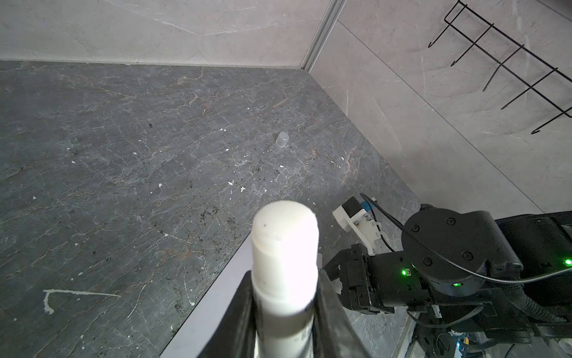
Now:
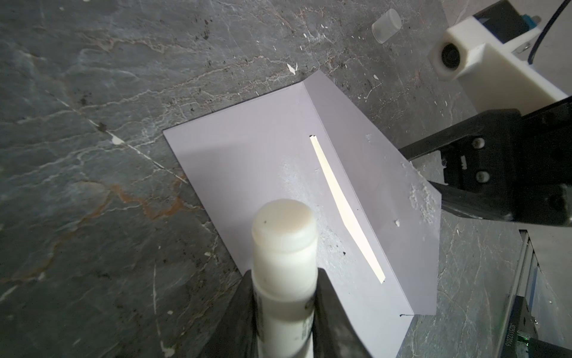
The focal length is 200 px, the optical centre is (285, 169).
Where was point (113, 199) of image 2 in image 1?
[167, 254]
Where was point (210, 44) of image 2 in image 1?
[193, 189]
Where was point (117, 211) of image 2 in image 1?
[169, 258]
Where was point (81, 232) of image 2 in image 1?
[160, 266]
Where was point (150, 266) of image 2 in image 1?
[182, 274]
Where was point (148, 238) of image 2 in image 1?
[180, 265]
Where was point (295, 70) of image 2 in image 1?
[232, 183]
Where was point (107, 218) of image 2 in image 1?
[167, 260]
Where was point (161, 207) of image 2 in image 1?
[183, 254]
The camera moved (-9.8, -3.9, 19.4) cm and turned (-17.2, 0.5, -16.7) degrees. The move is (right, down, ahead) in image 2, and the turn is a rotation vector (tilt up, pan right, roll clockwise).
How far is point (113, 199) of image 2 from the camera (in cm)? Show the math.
In image 1: (167, 254)
Lens distortion: small
Without the rotation = (167, 254) rotated by (17.2, -0.5, 16.7) degrees = (161, 156)
Disparity in x = 161 − 113 = 48 px
Pixels from centre = 161 − 285 = -124 px
Depth = (focal length × move right − pixels from centre × move ahead) ÷ disparity = (200 × (-9.8) − (-124) × 19.4) ÷ 48 = (-1960 − (-2405.6)) ÷ 48 = 445.6 ÷ 48 = 9.3 cm
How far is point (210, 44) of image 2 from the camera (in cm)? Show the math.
In image 1: (193, 189)
Lens distortion: small, but non-square pixels can throw off triangulation
Estimated depth ≈ 13.0 cm
